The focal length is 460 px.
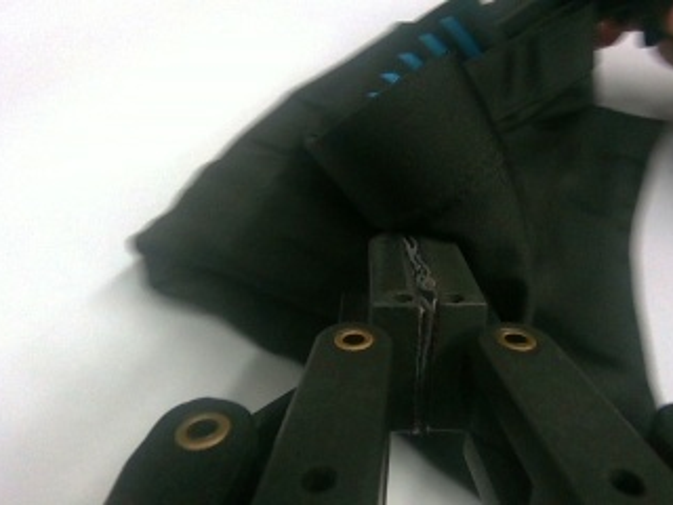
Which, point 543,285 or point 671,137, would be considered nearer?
point 543,285

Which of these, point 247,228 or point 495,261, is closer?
point 495,261

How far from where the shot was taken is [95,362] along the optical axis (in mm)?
136

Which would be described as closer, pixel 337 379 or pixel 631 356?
pixel 337 379

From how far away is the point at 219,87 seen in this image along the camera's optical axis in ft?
0.721

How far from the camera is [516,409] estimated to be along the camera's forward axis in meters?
0.059

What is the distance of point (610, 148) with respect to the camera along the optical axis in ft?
0.707

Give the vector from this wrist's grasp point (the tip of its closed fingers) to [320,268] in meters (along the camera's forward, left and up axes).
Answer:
(0.026, 0.022, 0.003)

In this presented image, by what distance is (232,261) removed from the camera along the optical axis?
13.4 cm

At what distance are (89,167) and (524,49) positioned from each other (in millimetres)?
167

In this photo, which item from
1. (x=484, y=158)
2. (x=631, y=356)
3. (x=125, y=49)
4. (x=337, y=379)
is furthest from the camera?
(x=125, y=49)

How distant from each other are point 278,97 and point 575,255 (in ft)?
0.495

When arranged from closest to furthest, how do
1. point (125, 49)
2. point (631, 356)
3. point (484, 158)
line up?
1. point (484, 158)
2. point (631, 356)
3. point (125, 49)

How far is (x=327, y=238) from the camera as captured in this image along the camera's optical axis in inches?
5.85

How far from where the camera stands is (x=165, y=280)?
0.151 metres

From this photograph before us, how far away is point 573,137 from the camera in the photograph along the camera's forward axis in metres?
0.214

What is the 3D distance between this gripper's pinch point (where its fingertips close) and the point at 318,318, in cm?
2.8

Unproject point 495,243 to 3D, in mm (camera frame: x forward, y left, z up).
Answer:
(111, -40, 2)

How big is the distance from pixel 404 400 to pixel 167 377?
82 millimetres

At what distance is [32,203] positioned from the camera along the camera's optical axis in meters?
0.166

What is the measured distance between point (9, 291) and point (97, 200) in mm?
42

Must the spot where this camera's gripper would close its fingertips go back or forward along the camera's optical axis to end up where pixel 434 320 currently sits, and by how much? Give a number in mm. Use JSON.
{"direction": "back", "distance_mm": 32}

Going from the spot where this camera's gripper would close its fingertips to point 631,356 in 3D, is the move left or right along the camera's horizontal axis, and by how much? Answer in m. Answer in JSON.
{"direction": "right", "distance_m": 0.081}

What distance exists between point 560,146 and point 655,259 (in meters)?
0.066

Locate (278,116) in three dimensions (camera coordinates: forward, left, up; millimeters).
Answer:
(193, 24, 57)

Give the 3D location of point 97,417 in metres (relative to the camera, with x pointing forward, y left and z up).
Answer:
(0.128, 0.065, -0.045)

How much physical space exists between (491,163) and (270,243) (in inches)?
2.77
